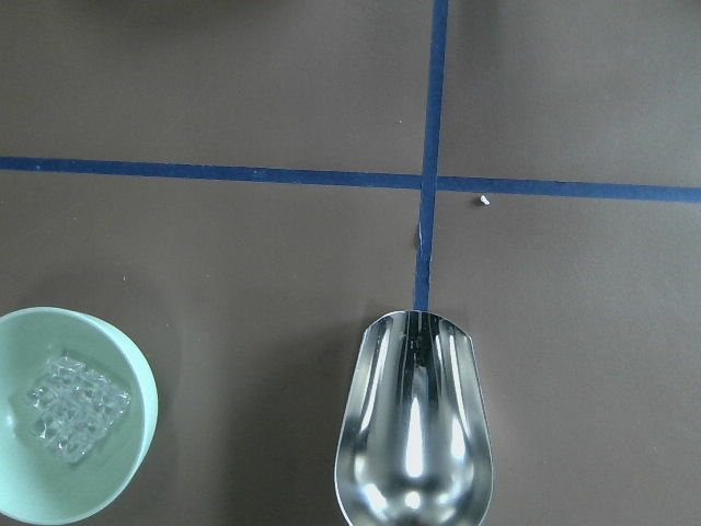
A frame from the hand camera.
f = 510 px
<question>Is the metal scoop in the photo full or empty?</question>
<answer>The metal scoop is empty.</answer>
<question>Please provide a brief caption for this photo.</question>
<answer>Metal scoop and pale green bowl on a taped surface</answer>
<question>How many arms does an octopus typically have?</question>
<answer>An octopus typically has eight arms.</answer>
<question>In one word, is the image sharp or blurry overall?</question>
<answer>Sharp</answer>
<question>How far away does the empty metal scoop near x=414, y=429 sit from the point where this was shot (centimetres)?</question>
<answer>Around 32.5 cm.</answer>
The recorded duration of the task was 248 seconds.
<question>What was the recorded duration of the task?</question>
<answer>248 seconds</answer>
